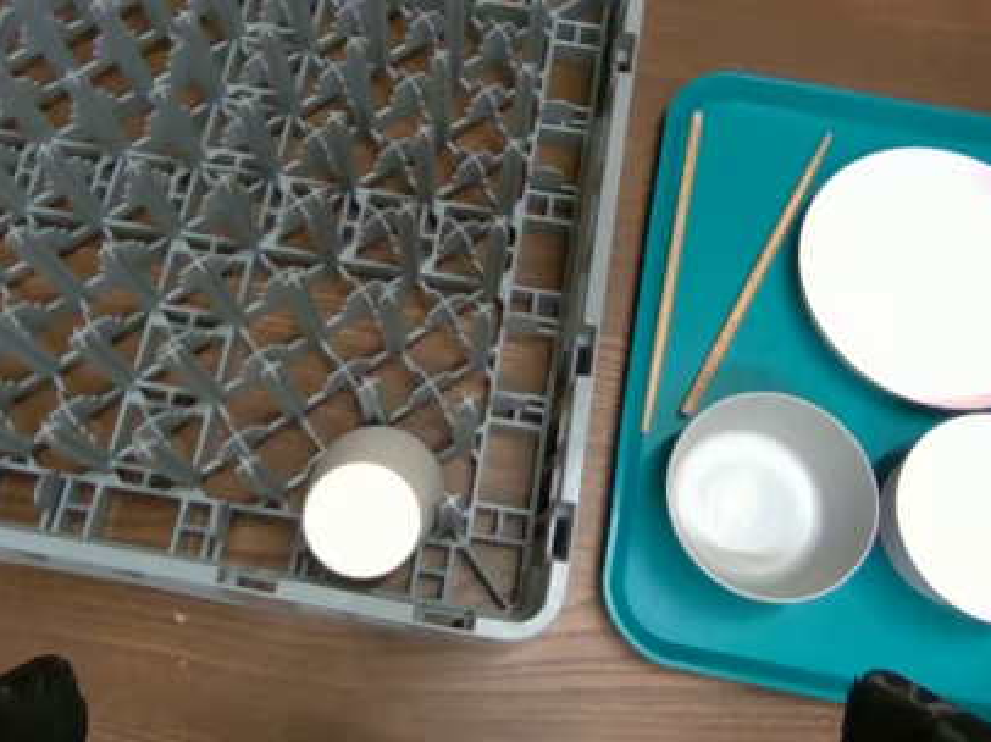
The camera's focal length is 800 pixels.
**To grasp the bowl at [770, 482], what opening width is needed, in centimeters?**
11.6 centimeters.

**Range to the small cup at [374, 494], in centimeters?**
37.3 centimeters.

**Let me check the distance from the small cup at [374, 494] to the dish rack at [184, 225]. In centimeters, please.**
25.5 centimeters.

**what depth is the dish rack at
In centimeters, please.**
51.3 centimeters.

